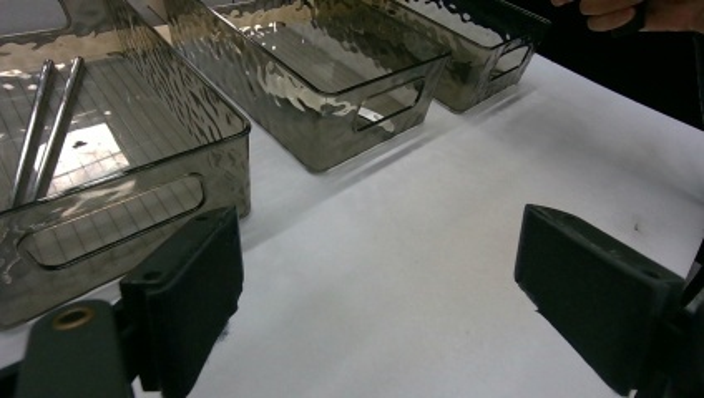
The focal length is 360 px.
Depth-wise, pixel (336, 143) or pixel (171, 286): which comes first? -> pixel (171, 286)
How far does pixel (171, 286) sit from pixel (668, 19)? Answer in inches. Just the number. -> 16.4
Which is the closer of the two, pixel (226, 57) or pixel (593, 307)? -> pixel (593, 307)
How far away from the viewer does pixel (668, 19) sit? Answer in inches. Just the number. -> 11.9
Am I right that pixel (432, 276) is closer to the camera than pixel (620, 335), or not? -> no
